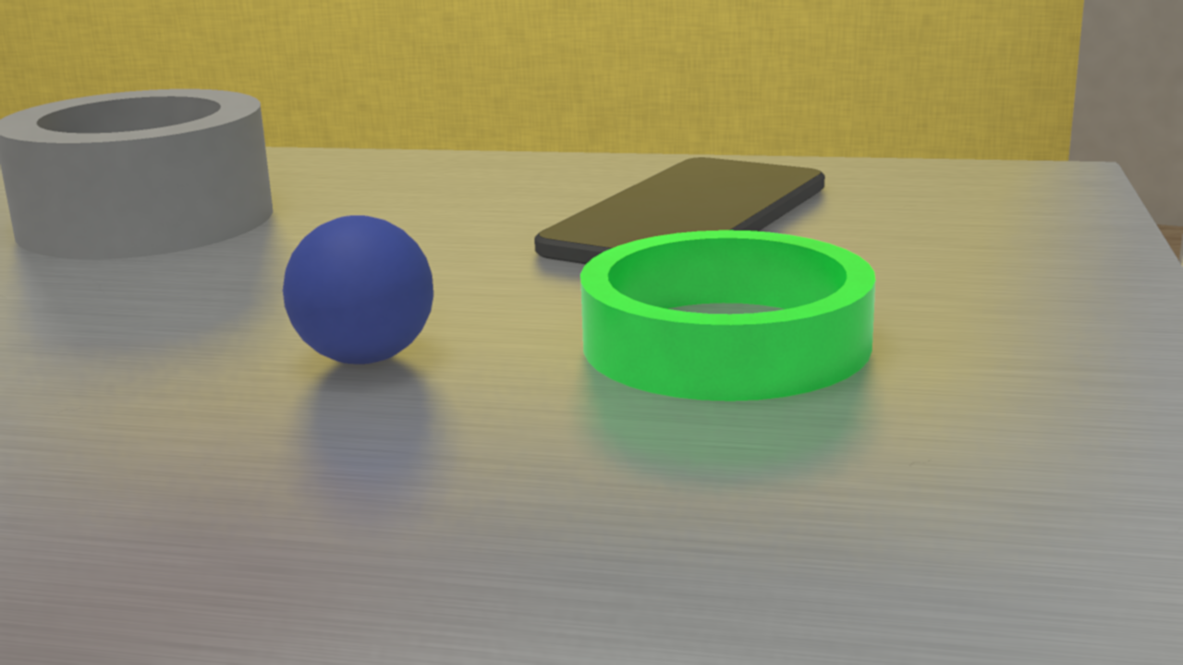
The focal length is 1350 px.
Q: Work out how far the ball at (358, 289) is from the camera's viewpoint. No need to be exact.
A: 40 centimeters
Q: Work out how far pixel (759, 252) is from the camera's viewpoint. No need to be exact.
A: 47 centimeters
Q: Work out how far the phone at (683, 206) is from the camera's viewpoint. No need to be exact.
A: 56 centimeters
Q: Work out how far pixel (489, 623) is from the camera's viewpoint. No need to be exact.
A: 29 centimeters
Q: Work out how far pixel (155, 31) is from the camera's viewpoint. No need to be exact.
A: 99 centimeters
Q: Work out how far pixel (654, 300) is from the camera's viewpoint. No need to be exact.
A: 47 centimeters
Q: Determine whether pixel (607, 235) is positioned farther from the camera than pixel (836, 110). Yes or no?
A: no
